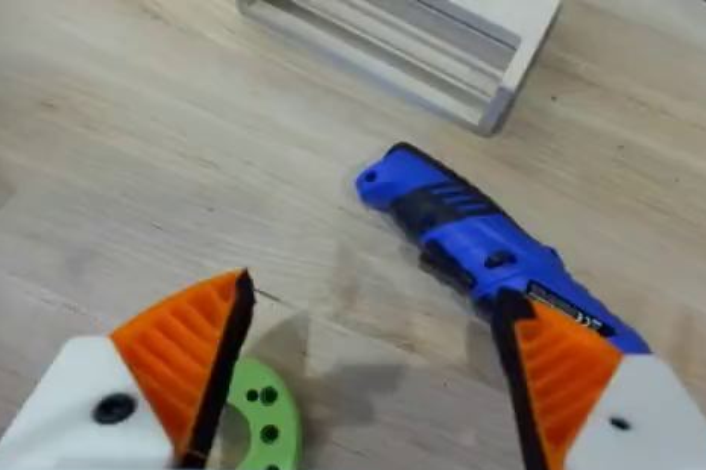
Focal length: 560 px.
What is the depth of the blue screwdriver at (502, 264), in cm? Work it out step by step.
Real size ≈ 4.7 cm
Endpoints: (472, 301), (527, 234)
Size in the image = √((527 − 472)² + (301 − 234)²) = 87 px
Distance = focal length × real size / size in the image = 560 × 4.7 / 87 = 30.3 cm
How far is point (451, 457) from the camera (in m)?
0.304
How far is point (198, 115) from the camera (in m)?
0.344
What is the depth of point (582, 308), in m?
0.258
